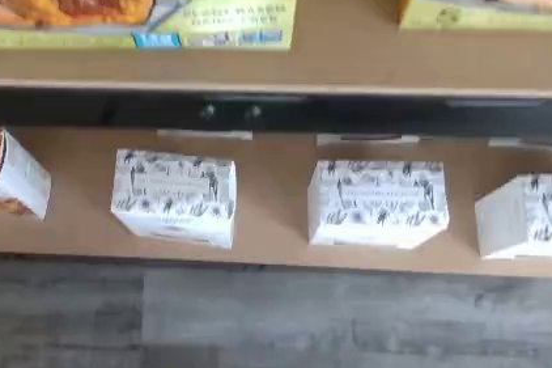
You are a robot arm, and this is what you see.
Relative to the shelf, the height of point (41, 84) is 0 in.
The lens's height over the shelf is 12 in.
